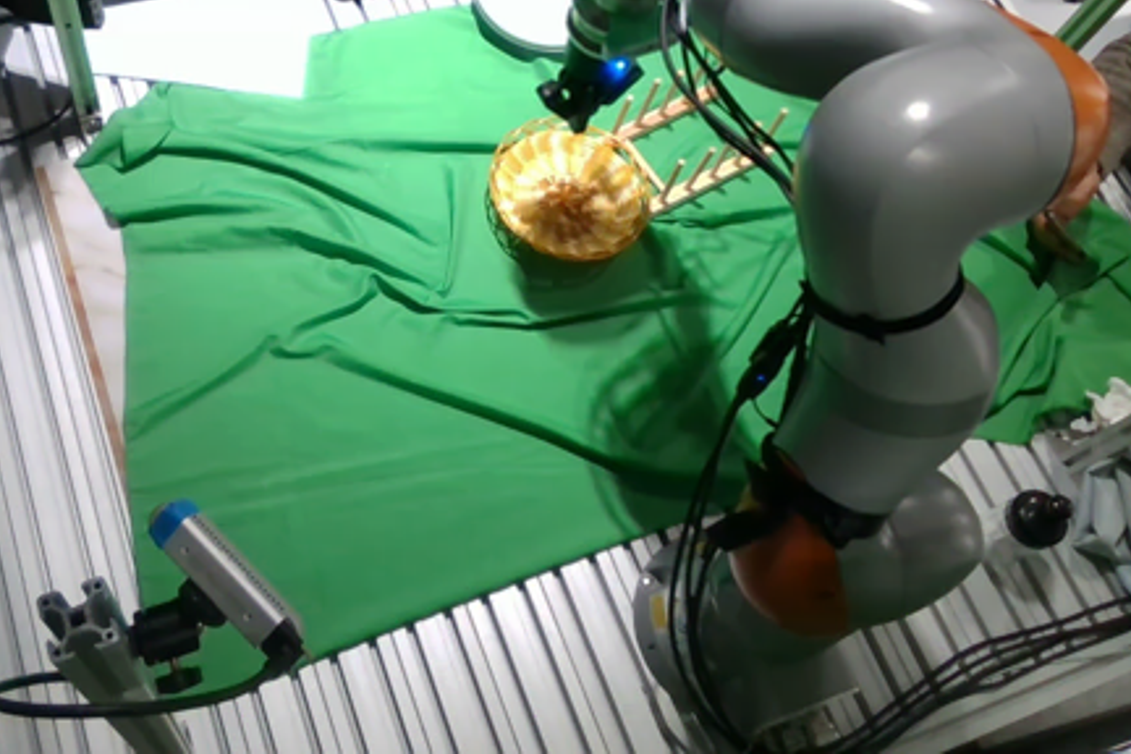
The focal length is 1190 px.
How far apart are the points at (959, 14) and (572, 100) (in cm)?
55.5
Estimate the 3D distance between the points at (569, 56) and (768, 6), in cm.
39.9
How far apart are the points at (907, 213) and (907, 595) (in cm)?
36.5
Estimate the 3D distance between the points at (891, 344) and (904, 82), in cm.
18.8
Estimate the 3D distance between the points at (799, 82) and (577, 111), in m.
0.449
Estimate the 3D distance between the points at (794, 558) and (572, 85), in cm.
57.0
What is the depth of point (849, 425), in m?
0.900
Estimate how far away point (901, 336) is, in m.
0.830
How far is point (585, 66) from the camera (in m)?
1.252
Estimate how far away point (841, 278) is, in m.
0.819
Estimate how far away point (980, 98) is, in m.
0.755
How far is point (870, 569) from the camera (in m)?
0.939
